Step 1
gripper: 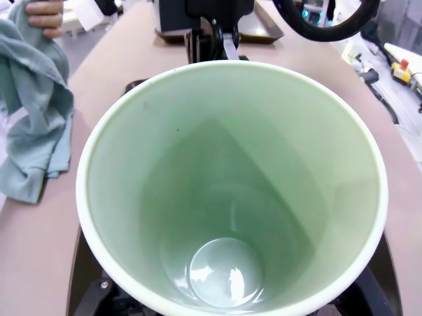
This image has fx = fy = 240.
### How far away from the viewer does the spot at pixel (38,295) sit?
16.2 centimetres

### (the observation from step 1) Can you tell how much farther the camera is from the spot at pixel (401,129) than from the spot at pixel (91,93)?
9.9 centimetres

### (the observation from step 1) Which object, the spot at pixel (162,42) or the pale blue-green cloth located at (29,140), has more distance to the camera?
the spot at pixel (162,42)

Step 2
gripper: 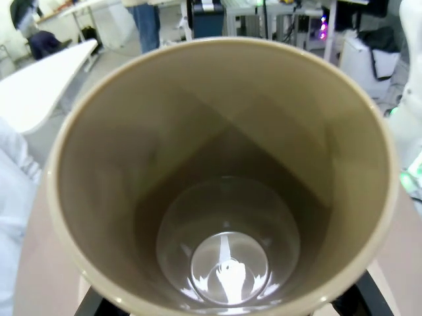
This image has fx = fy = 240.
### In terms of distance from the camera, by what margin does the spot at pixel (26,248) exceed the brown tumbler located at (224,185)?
12.0 centimetres

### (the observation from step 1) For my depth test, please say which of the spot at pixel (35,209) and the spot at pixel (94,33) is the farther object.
the spot at pixel (94,33)

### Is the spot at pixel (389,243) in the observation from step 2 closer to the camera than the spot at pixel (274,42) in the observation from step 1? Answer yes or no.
yes

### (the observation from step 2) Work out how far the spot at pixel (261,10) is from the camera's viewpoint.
144.6 centimetres

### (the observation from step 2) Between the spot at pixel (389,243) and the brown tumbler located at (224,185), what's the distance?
25.0 centimetres

